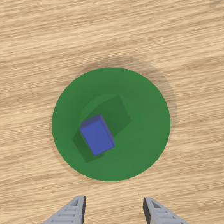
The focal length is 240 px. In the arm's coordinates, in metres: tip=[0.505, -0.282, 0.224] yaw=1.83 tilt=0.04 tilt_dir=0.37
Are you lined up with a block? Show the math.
Block: at (97, 134)
Where the gripper would land: (107, 125)
Offset right in the picture ≈ -0.013 m
Offset up in the picture ≈ -0.004 m
Picture right, in the arm's axes = (cos(yaw), sin(yaw)) = (cos(1.83), sin(1.83)) = (-0.256, 0.967)
Picture up, in the arm's axes = (-sin(yaw), cos(yaw)) = (-0.967, -0.256)
Move = offset right × picture right + offset up × picture up = -0.013 × (-0.256, 0.967) + (-0.004) × (-0.967, -0.256) = (0.007, -0.012) m
New position = tip + move = (0.505, -0.282) + (0.007, -0.012) = (0.512, -0.294) m
Distance to move = √(0.007² + (-0.012)²) = 0.014 m
Lined up (within 0.02 m)? 0.014 < 0.02, so yes
